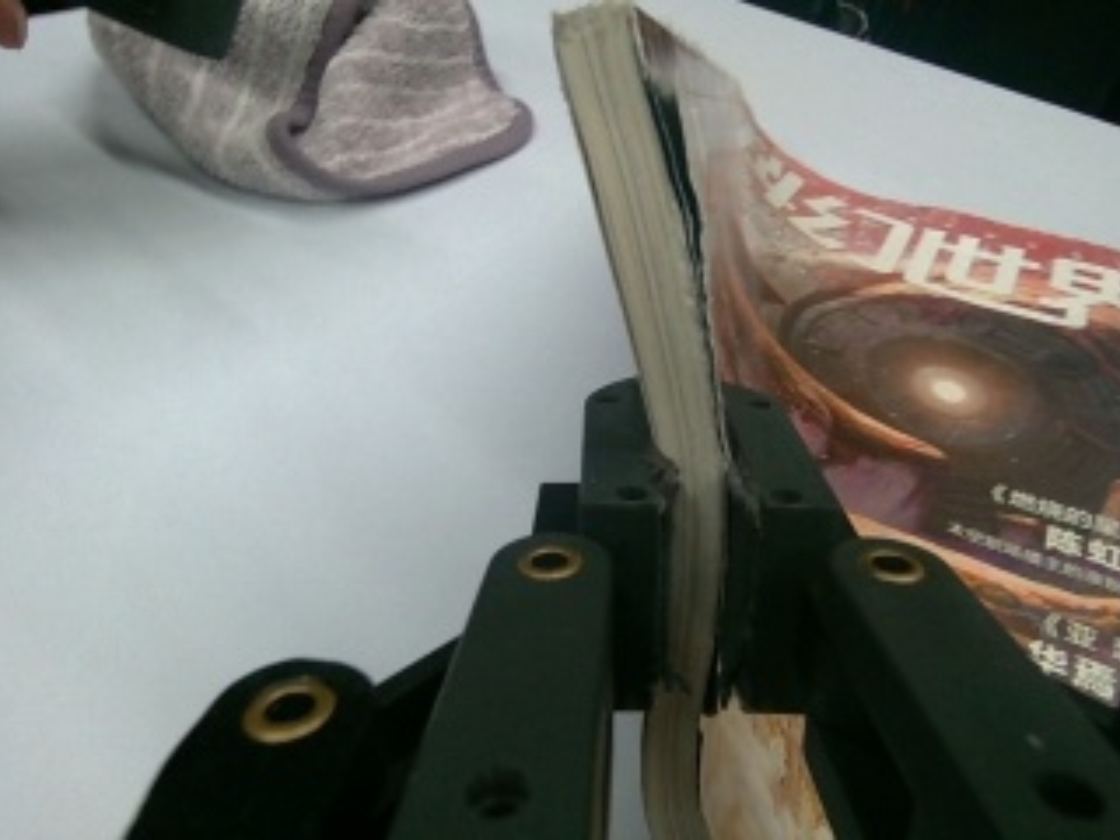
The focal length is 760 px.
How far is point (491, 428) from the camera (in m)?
0.199
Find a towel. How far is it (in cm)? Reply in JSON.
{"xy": [351, 106], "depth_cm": 28.5}
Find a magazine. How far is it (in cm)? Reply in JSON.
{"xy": [974, 348], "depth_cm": 23.1}
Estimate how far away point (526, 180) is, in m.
0.292
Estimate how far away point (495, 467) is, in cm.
19.0
